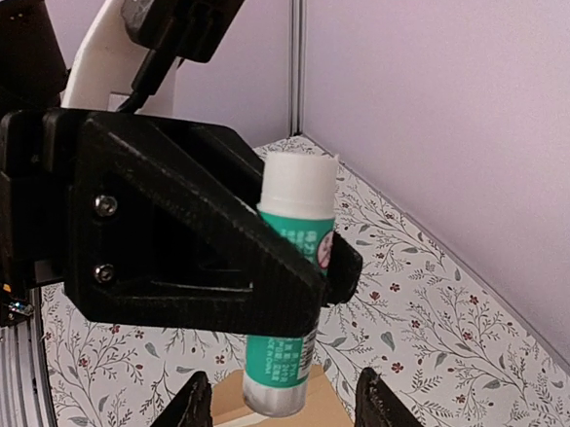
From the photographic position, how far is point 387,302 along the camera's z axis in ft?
1.63

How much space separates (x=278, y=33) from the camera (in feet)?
2.43

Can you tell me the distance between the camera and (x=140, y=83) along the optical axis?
0.11 meters

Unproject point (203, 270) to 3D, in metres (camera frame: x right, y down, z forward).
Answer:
(-0.028, 0.020, 0.111)

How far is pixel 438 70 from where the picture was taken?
0.48 m

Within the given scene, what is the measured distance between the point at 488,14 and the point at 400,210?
419 mm

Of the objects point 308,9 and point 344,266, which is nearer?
point 344,266

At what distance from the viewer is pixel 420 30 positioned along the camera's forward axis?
47.7cm

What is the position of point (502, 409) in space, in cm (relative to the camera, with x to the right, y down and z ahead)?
(31.2, 27.8, 34.7)

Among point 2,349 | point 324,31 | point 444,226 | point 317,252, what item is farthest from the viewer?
point 324,31

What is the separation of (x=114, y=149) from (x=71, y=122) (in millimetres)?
20

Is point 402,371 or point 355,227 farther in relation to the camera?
point 355,227

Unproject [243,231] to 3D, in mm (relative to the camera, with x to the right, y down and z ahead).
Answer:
(-9, 4, 70)

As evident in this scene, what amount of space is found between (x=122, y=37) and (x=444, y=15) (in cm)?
51.8

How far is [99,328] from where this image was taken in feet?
1.48

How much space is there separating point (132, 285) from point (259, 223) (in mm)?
48

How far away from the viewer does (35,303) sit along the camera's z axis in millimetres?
466

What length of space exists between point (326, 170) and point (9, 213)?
0.09m

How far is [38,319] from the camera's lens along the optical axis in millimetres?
445

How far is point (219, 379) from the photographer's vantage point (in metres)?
0.41

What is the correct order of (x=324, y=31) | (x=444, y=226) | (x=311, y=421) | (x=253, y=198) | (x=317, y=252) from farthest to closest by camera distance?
(x=324, y=31), (x=444, y=226), (x=311, y=421), (x=253, y=198), (x=317, y=252)

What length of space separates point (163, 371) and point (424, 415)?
36.2 cm
